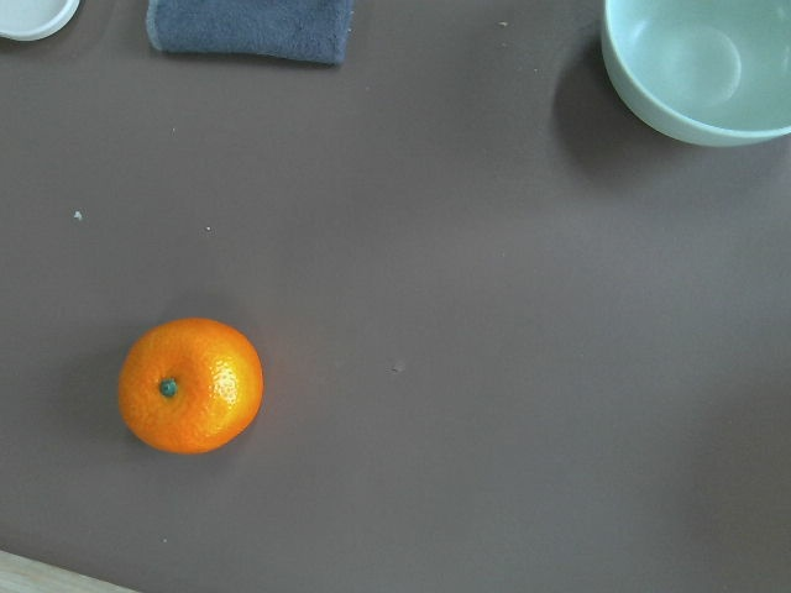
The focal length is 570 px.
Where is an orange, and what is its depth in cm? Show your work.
Location: (192, 384)
Endpoints: (119, 386), (263, 386)
Size in the image = 263 − 119 = 144 px
Actual size ≈ 7.1 cm
Depth = focal length × actual size / size in the image = 570 × 7.1 / 144 = 28.1 cm
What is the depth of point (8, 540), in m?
0.331
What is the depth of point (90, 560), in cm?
32.6
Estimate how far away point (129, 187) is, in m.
0.354
